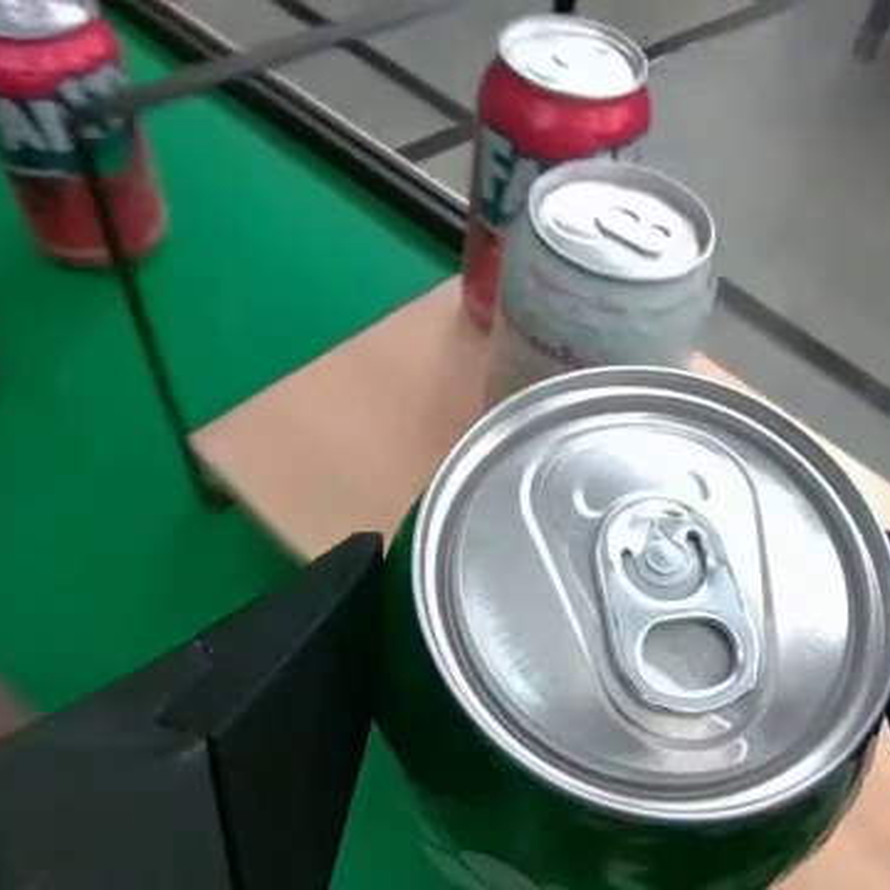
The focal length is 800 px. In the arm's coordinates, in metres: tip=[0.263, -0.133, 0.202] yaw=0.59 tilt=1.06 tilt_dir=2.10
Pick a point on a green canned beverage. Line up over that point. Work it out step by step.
Green canned beverage: at (641, 594)
Where the gripper would land: (643, 573)
Offset right in the image ≈ -0.005 m
Offset up in the image ≈ -0.015 m
Image right, in the arm's axes = (cos(yaw), sin(yaw)) = (cos(0.59), sin(0.59)) = (0.831, 0.556)
Image up, in the arm's axes = (-sin(yaw), cos(yaw)) = (-0.556, 0.831)
Move = offset right × image right + offset up × image up = -0.005 × (0.831, 0.556) + (-0.015) × (-0.556, 0.831) = (0.004, -0.015) m
New position = tip + move = (0.263, -0.133) + (0.004, -0.015) = (0.267, -0.148) m
Distance to move = √(0.004² + (-0.015)²) = 0.016 m
Lined up before the move (within 0.02 m)? 0.016 < 0.02, so yes
